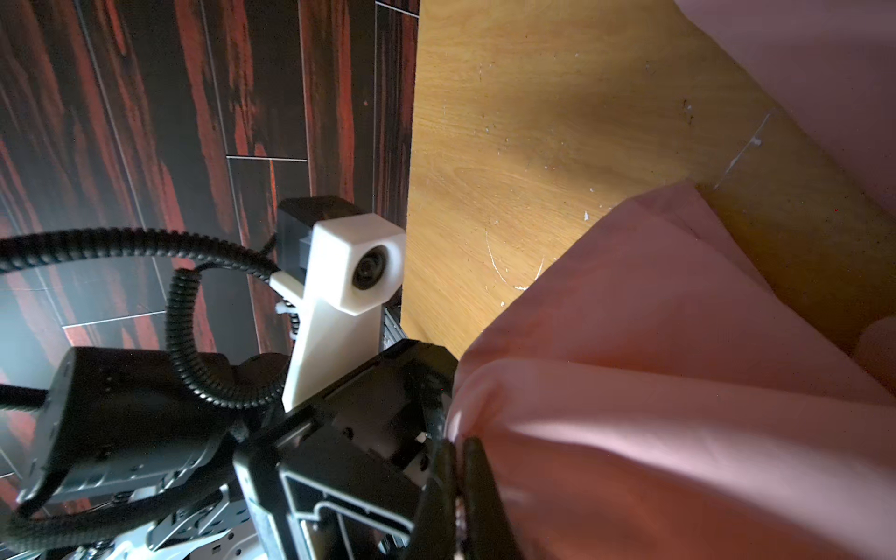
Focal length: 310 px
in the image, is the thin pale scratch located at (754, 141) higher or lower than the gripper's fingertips Higher
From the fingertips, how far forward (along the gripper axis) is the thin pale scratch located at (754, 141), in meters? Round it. About 0.13 m
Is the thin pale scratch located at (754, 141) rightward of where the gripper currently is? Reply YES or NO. YES
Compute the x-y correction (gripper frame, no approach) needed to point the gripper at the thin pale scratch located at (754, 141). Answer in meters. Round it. Right: 0.17 m, up: 0.07 m
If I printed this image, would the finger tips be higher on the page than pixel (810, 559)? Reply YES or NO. YES
